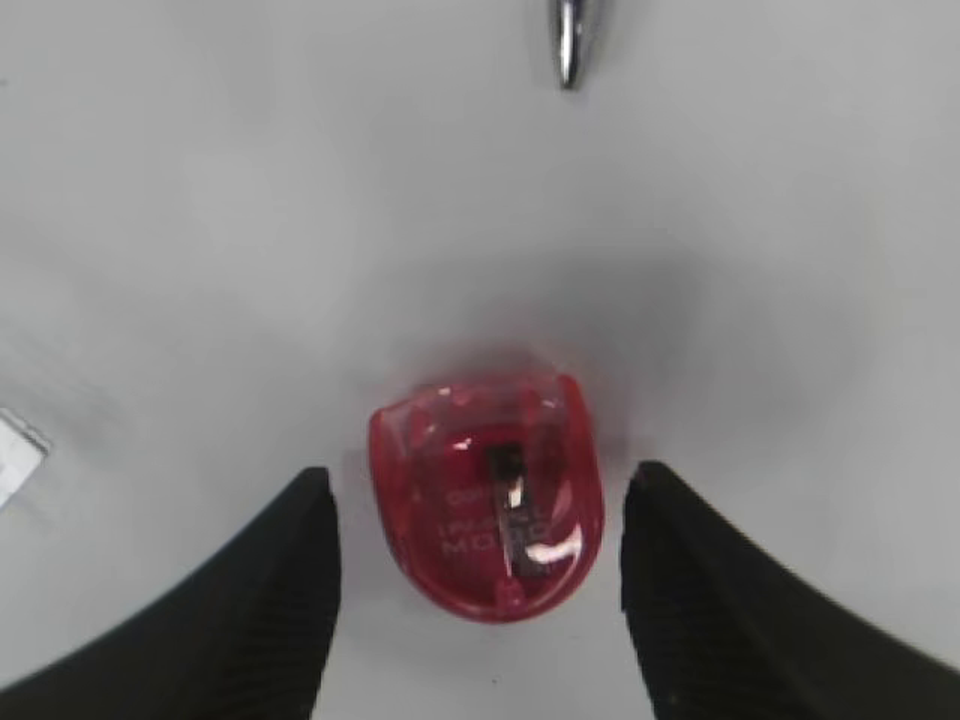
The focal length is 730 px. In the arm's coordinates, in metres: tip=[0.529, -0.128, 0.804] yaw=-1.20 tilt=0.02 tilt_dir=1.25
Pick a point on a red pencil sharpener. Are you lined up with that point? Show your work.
Red pencil sharpener: at (486, 495)
Going straight down, the gripper lands at: (476, 486)
Error right in the image ≈ 0.002 m
Error up in the image ≈ 0.000 m
Image right, in the arm's axes = (cos(yaw), sin(yaw)) = (cos(-1.20), sin(-1.20)) = (0.362, -0.932)
Image up, in the arm's axes = (-sin(yaw), cos(yaw)) = (0.932, 0.362)
Move = error right * image right + error up * image up = 0.002 * (0.362, -0.932) + 0.000 * (0.932, 0.362) = (0.001, -0.002) m
Target = tip + move = (0.529, -0.128) + (0.001, -0.002) = (0.530, -0.130) m
Length of the move = sqrt(0.001^2 + (-0.002)^2) = 0.002 m
Lined up (within 0.02 m)? 0.002 < 0.02, so yes
